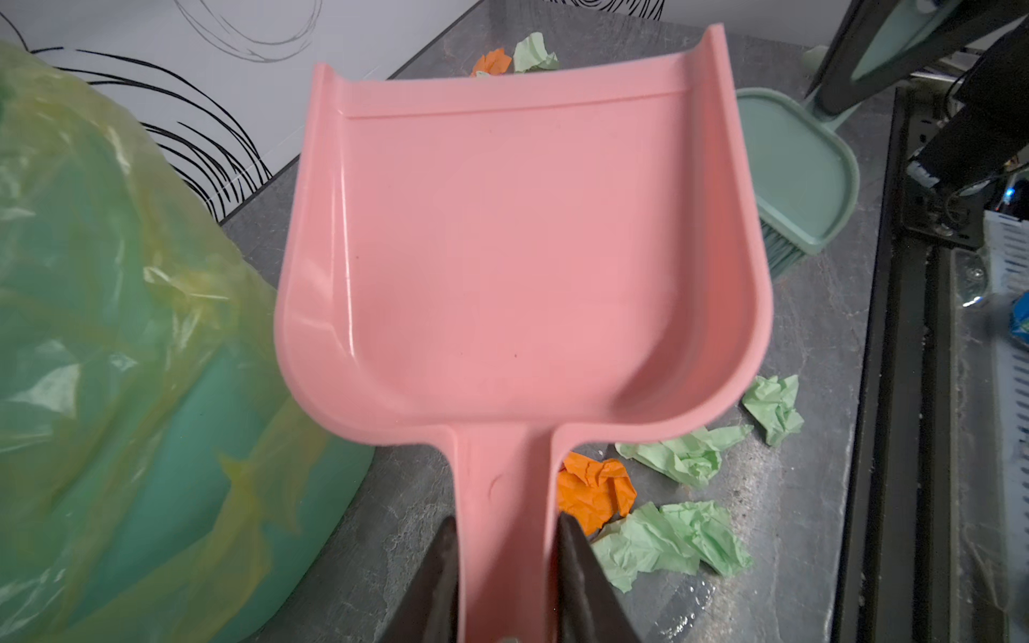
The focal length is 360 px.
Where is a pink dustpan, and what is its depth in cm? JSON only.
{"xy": [527, 289], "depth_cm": 12.4}
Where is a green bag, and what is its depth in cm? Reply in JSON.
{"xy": [177, 487], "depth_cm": 13.6}
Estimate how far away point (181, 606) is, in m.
0.10
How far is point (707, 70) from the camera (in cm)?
12.1
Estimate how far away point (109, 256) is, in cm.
10.3
